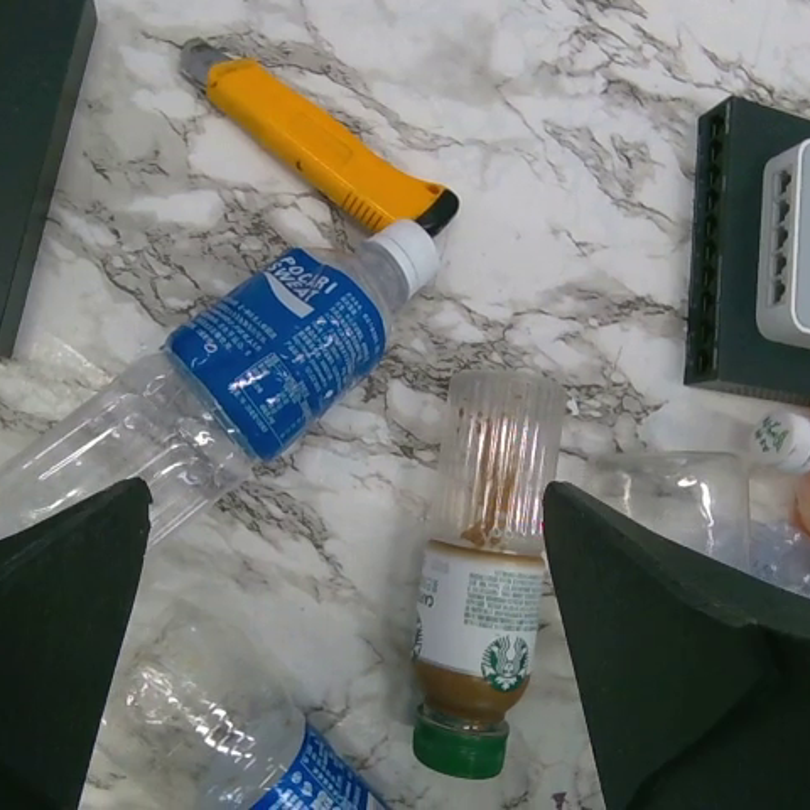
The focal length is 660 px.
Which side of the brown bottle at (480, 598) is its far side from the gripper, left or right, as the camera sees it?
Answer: Right
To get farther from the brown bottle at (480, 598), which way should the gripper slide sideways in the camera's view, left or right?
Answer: Left
